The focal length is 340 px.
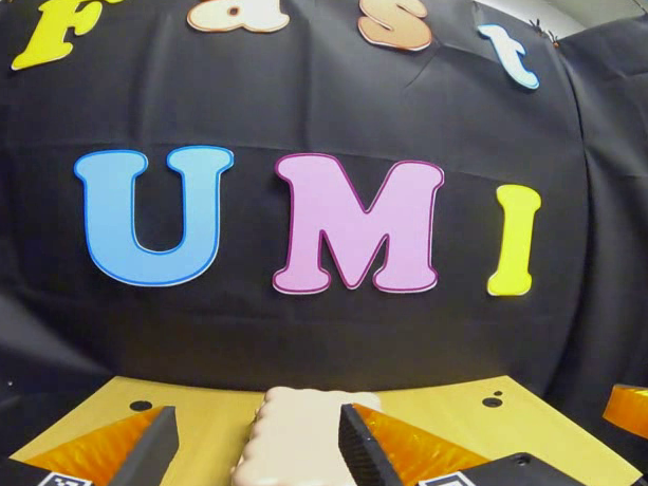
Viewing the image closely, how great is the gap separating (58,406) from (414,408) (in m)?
0.92

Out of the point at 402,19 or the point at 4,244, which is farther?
the point at 402,19

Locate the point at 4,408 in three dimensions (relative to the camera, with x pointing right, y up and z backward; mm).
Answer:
(-800, -497, -473)

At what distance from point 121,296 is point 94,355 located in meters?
0.26

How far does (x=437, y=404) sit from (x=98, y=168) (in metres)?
0.96

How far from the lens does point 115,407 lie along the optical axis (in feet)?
1.83

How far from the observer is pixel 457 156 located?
2.412 feet

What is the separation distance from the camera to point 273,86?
634mm

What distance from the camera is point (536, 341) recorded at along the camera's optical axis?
32.54 inches

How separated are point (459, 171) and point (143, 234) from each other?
704mm

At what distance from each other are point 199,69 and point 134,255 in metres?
0.47

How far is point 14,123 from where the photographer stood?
1.573 ft

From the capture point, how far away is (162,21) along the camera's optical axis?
0.56 m

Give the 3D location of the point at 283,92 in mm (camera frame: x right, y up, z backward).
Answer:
(-70, 358, -640)

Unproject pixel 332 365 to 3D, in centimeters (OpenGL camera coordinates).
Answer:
(2.7, -30.1, -69.6)

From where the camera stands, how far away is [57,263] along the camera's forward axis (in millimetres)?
544

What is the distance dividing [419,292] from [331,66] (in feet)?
1.95

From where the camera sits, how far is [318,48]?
64.9 centimetres

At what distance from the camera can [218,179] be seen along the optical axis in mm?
618

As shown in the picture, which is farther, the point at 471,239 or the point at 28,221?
the point at 471,239
